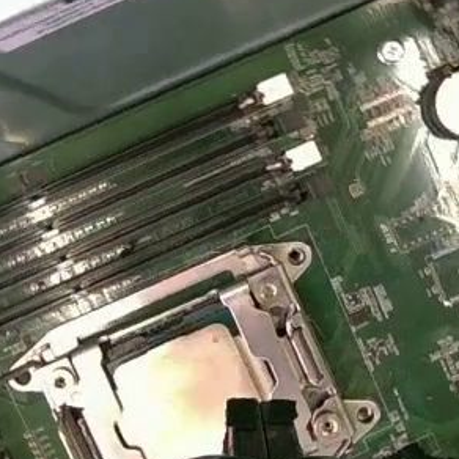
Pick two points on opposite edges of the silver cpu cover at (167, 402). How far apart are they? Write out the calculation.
Real size ~ 8.3 cm
Opposite edges: (66, 446), (315, 339)
Size in pixels = sqrt((315 - 66)**2 + (446 - 339)**2) = 271 px
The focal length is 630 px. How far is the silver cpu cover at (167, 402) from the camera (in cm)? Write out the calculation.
Distance = focal length * real size / size in pixels = 630 * 8.3 / 271 = 19.3 cm
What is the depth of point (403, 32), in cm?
19.3
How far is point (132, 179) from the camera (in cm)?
19.2
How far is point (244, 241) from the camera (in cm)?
19.5
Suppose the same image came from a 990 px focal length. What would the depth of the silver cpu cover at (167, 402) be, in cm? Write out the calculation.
Distance = focal length * real size / size in pixels = 990 * 8.3 / 271 = 30.3 cm
